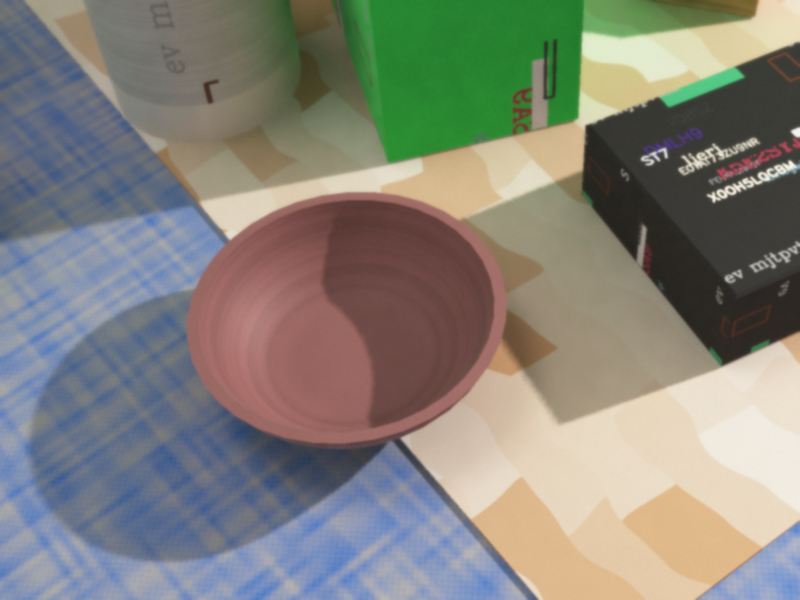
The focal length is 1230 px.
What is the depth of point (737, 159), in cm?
31.7
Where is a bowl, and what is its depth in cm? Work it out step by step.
Pixel: (347, 319)
Edge pixels: (187, 320), (505, 320)
Apparent size = 505 - 187 = 318 px
Real size ≈ 7.9 cm
Depth = focal length × real size / apparent size = 1230 × 7.9 / 318 = 30.6 cm
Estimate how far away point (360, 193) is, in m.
0.327
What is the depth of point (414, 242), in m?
0.326
